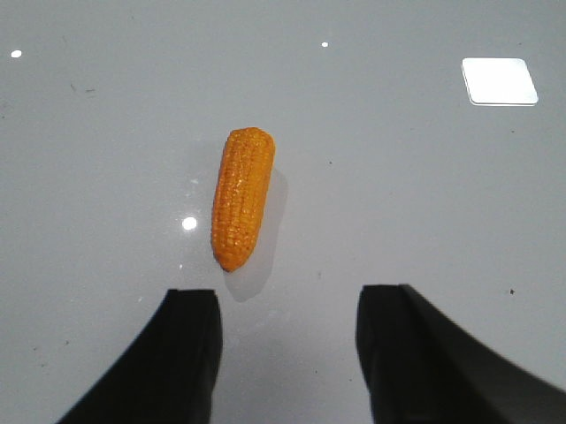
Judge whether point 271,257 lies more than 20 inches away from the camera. no
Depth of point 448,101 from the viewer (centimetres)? Approximately 46.0 centimetres.
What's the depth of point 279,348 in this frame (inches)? 12.8 inches.
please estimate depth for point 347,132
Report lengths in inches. The camera is 17.3 inches from point 347,132.
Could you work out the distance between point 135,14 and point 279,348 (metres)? roughly 0.457 metres
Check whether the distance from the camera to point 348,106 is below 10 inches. no
